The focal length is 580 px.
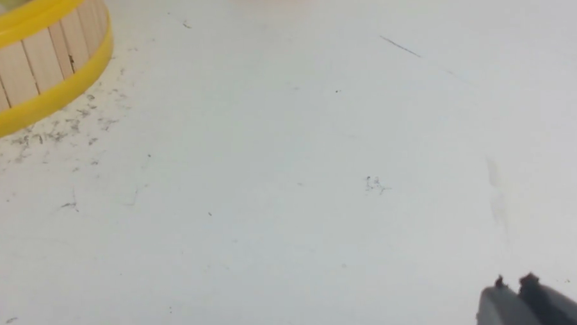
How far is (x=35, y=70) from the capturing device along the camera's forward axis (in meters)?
0.344

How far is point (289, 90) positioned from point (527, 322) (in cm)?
30.5

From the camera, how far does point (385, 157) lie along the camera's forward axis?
0.335 metres

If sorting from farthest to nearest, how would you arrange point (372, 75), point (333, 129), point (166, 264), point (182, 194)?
point (372, 75)
point (333, 129)
point (182, 194)
point (166, 264)

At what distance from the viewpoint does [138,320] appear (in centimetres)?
25.0

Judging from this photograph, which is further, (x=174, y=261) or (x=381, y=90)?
(x=381, y=90)

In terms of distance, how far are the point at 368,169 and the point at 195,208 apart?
3.88 inches

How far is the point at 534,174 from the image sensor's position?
0.324m

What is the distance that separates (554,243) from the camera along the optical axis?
0.935 ft

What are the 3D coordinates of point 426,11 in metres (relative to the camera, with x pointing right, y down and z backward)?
(0.110, -0.120, -0.472)

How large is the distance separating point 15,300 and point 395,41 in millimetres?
307

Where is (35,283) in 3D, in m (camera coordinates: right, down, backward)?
(-0.116, 0.055, -0.266)

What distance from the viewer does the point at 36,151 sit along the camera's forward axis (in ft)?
1.106

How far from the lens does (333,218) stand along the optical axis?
297 mm

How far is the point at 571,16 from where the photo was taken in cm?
46.4

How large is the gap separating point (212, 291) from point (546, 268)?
0.515ft

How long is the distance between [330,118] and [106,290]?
0.562 feet

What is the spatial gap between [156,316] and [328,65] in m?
0.225

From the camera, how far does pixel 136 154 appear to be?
1.102 feet

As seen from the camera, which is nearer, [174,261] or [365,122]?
[174,261]

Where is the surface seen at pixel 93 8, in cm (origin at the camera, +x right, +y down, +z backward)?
(-12.6, -10.0, -38.3)

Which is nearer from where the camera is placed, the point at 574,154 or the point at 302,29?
the point at 574,154

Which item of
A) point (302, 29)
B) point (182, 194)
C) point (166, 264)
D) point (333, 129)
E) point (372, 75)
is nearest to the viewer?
point (166, 264)
